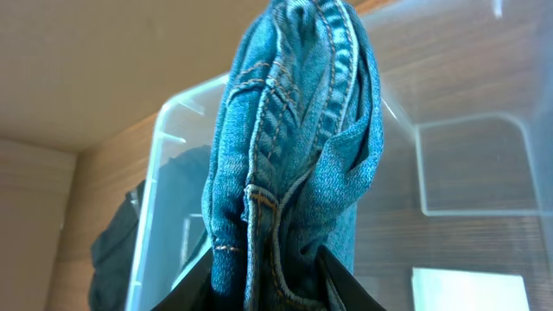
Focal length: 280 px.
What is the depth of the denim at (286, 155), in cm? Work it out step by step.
Actual size: about 5.1 cm
Endpoints: (212, 142), (375, 172)
Apparent size = sqrt((375 - 212)^2 + (172 - 142)^2) = 166 px
Depth = focal length * actual size / apparent size = 280 * 5.1 / 166 = 8.6 cm
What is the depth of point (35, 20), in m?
0.321
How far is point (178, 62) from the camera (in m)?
0.401
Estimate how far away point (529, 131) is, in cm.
20.0
